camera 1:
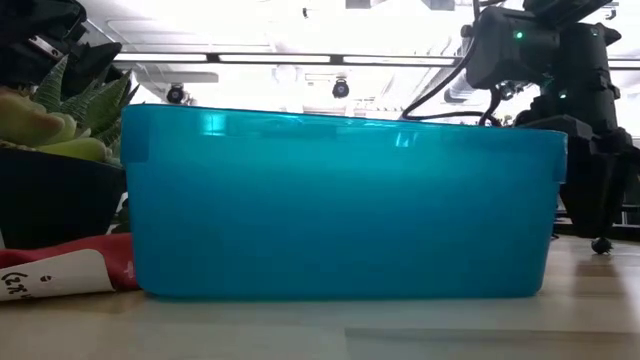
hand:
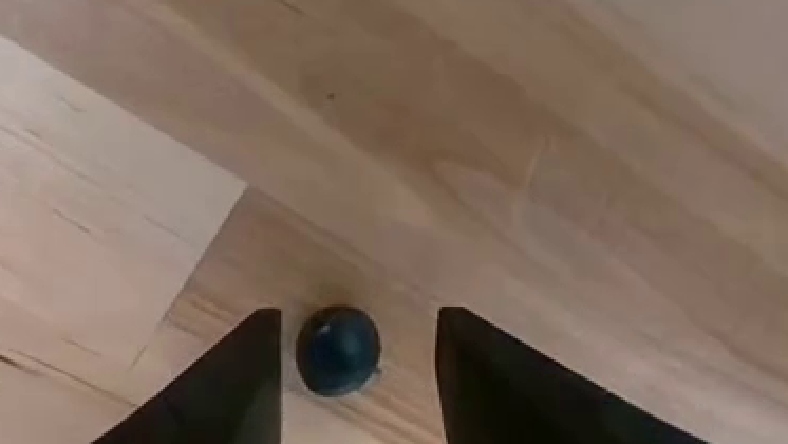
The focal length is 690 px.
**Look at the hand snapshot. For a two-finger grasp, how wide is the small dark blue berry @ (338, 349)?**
About 0.6in.

